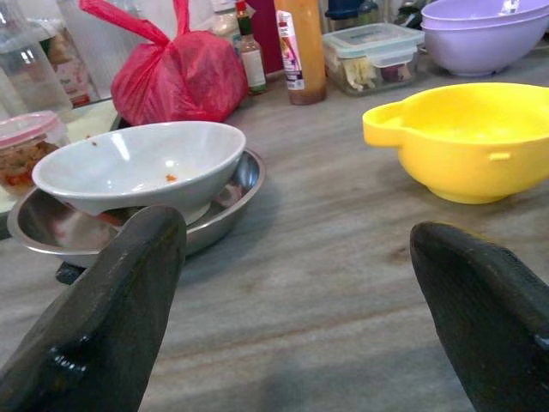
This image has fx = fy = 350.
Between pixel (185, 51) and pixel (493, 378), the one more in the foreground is pixel (493, 378).
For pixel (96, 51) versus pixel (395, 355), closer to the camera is pixel (395, 355).
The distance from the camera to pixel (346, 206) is 10.1 inches.
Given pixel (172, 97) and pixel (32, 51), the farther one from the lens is pixel (32, 51).
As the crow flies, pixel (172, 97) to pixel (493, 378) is 16.2 inches.
